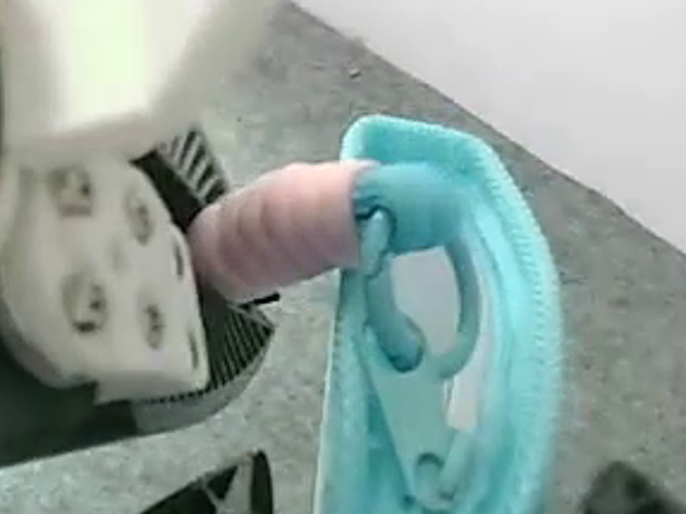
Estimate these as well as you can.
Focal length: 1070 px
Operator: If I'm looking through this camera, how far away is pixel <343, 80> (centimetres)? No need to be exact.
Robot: Around 55 cm
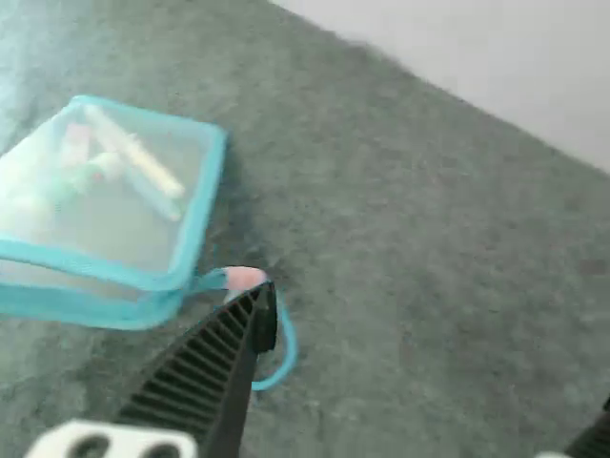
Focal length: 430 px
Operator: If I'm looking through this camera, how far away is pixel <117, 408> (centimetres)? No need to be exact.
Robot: Around 8 cm
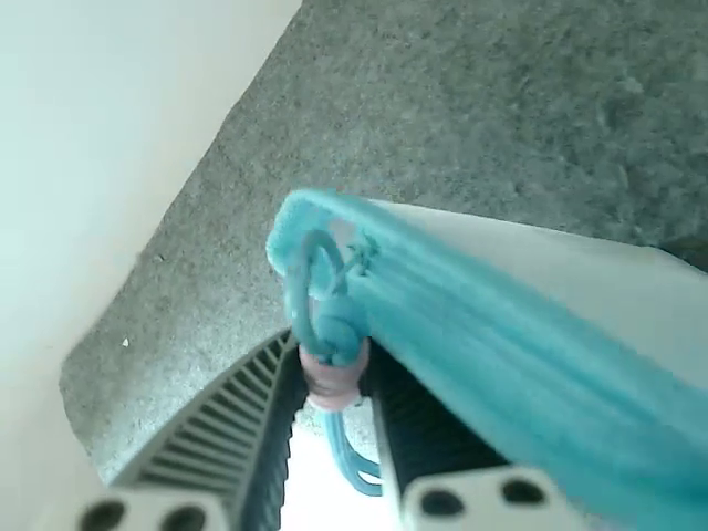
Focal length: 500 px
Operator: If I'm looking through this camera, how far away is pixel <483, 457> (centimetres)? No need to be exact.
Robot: Around 8 cm
